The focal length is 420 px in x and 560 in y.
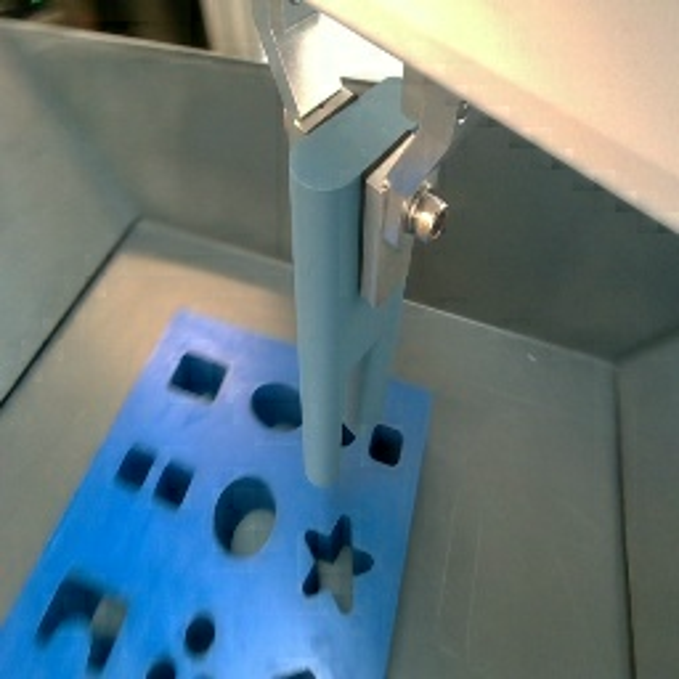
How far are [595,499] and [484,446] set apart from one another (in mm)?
87

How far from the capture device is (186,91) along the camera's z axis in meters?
0.391

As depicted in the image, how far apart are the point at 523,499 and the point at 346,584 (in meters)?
0.148

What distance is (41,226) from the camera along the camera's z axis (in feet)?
1.404

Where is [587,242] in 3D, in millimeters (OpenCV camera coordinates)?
(211, -60, 338)

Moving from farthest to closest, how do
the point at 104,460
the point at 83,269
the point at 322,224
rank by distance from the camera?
1. the point at 83,269
2. the point at 104,460
3. the point at 322,224

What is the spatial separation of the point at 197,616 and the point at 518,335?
0.327m

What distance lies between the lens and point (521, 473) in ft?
1.095

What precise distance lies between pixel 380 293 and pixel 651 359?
1.085 ft

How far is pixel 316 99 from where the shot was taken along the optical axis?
0.127m

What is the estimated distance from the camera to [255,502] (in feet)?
1.032

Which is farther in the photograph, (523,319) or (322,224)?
(523,319)

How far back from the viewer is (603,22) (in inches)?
2.48

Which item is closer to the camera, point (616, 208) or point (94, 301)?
point (616, 208)

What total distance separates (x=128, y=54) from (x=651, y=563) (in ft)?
1.748

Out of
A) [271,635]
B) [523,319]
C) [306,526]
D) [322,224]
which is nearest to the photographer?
[322,224]

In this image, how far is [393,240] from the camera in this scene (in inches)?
4.90

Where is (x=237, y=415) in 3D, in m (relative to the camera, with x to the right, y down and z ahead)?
(-0.072, 0.043, 0.313)

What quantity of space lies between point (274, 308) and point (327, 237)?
0.311 m

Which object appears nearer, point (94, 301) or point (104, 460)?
point (104, 460)

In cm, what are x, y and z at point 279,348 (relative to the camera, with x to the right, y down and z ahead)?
(-4.3, 0.6, 34.1)

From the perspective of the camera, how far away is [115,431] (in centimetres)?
31.0

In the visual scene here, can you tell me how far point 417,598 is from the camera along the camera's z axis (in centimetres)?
29.4
